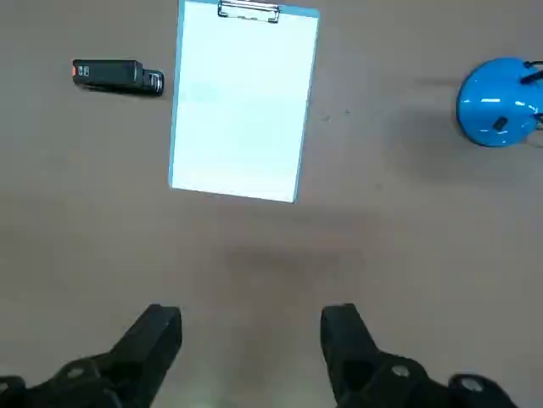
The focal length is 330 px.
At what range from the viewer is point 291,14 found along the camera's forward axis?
509mm

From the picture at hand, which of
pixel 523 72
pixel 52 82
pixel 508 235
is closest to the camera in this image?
pixel 523 72

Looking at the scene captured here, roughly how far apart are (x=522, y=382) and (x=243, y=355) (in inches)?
21.40

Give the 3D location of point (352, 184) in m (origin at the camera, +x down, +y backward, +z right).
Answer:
(-0.039, -0.564, 0.135)

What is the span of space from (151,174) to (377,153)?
389 mm

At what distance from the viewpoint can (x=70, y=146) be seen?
1.830ft

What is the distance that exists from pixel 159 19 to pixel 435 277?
645 mm

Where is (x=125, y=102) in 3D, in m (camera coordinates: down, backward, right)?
(-0.175, -0.542, -0.246)

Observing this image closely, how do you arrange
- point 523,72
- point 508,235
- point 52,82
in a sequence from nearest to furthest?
point 523,72 < point 52,82 < point 508,235

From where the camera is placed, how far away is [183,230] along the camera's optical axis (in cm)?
58.4

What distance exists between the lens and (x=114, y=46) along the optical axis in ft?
1.724

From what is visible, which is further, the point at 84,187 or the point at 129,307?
the point at 129,307

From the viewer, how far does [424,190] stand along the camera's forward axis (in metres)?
0.564

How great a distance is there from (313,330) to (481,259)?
1.088ft

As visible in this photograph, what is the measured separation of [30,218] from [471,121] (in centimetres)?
77.2

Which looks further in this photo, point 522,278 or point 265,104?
point 522,278

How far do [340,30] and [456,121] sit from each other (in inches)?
9.50

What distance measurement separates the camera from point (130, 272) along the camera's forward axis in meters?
0.600

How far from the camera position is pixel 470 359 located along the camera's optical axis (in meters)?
0.627

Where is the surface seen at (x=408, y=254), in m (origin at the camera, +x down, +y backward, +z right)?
(0.084, -0.587, 0.241)

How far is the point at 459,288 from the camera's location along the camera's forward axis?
1.966 feet

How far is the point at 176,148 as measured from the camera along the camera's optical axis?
554 mm

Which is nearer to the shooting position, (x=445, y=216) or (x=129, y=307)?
(x=445, y=216)
